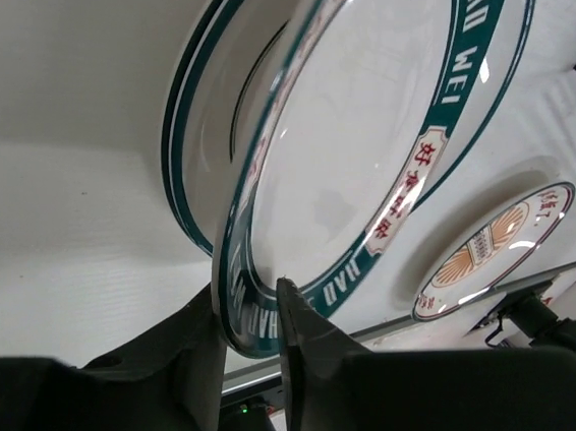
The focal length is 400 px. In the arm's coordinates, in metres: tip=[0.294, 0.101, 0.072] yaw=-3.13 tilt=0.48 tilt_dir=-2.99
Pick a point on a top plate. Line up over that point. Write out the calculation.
Top plate: at (391, 81)
Spot straight below the gripper: (250, 285)
Offset right in the picture ≈ 0.093 m
Offset up in the picture ≈ 0.039 m
Picture right, in the arm's axes = (cos(yaw), sin(yaw)) = (cos(-3.13), sin(-3.13)) = (-1.000, -0.012)
Picture up, in the arm's axes = (-sin(yaw), cos(yaw)) = (0.012, -1.000)
Move = offset right × picture right + offset up × picture up = 0.093 × (-1.000, -0.012) + 0.039 × (0.012, -1.000) = (-0.093, -0.040) m
Goal = tip + move = (0.294, 0.101) + (-0.093, -0.040) = (0.201, 0.061) m
Length of the move = √((-0.093)² + (-0.040)²) = 0.101 m
Already lined up (within 0.02 m)? 0.101 ≥ 0.02, so no
